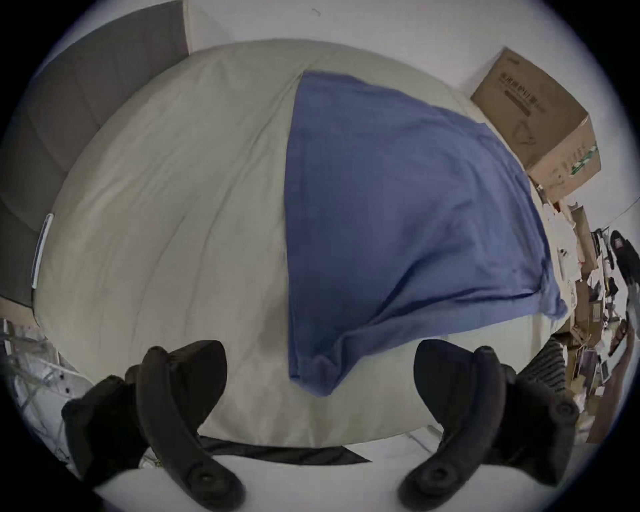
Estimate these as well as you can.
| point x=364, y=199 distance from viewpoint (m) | 0.171 |
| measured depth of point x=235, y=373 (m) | 0.118 |
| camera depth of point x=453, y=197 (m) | 0.190 |
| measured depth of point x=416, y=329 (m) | 0.141 |
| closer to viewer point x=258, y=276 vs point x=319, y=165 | point x=258, y=276 |
